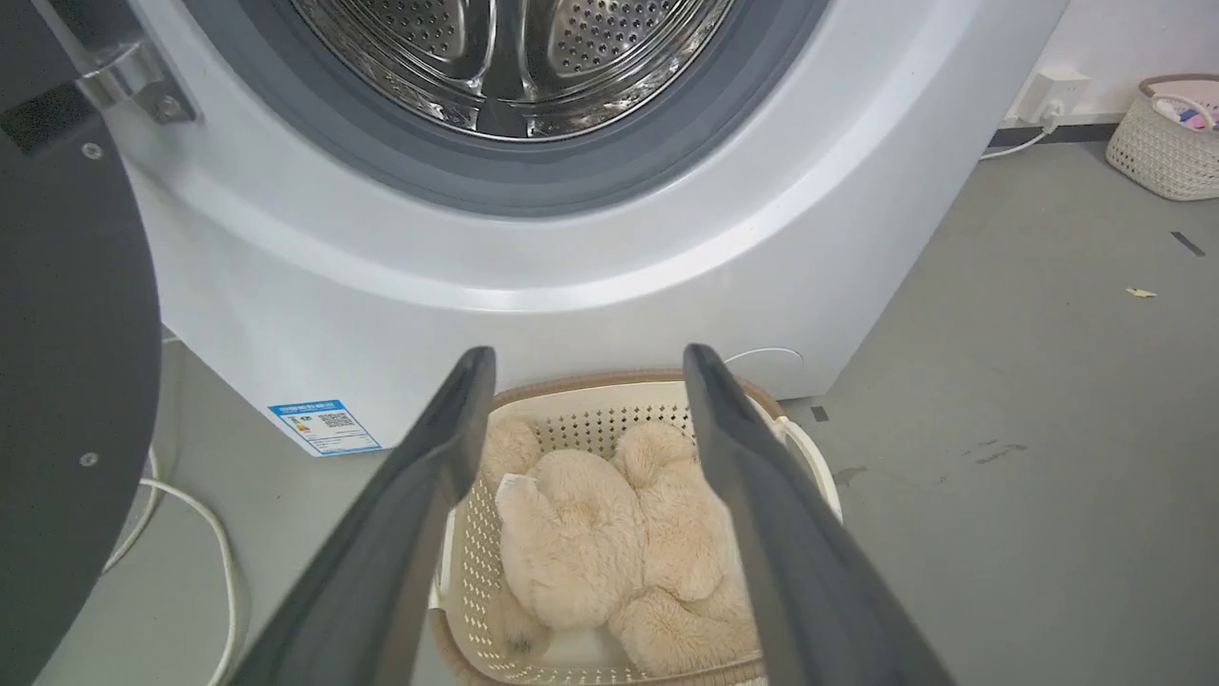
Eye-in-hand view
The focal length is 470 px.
Input: Planning a pinch grasp: is the plush at column 569, row 506 narrower than the 6 cm finger gap? (Y/N)
Output: N
Input: Which one is more in the foreground, the basket at column 582, row 411 or the plush at column 569, row 506? Use a full sentence.
Output: In the depth comparison of the basket at column 582, row 411 and the plush at column 569, row 506, the closer one is the plush.
Input: What's the camera depth reading for the washing machine at column 582, row 184? Round it. Use a full sentence.
Output: The distance between the lens and the washing machine at column 582, row 184 is 32 cm.
Input: How far is it from the plush at column 569, row 506 over to the basket at column 582, row 411? Round it. Use a full sentence.
Output: A string stretched from the plush at column 569, row 506 to the basket at column 582, row 411 would measure 11 cm.
